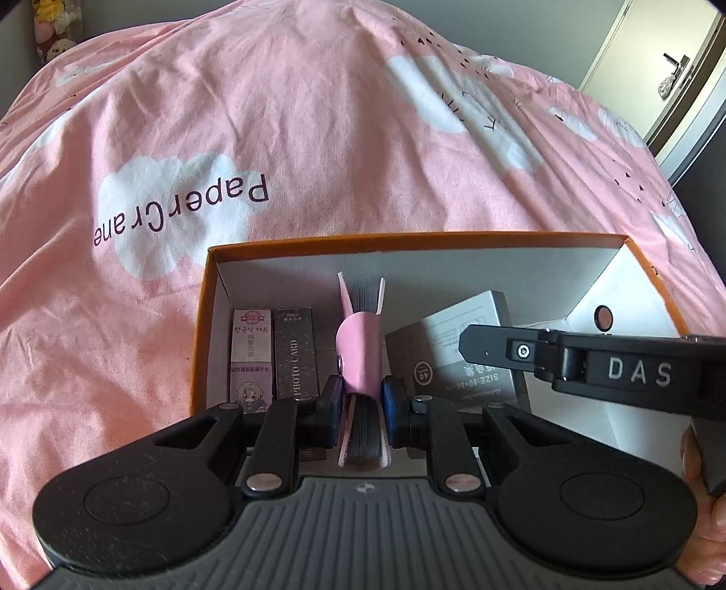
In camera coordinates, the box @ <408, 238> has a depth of 18 centimeters.
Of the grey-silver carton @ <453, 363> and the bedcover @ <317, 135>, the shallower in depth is the grey-silver carton.
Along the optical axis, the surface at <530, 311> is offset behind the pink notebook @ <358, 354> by 13 centimeters.
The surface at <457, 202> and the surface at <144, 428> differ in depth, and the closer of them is the surface at <144, 428>.
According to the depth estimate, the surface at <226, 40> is 27 centimeters from the camera.
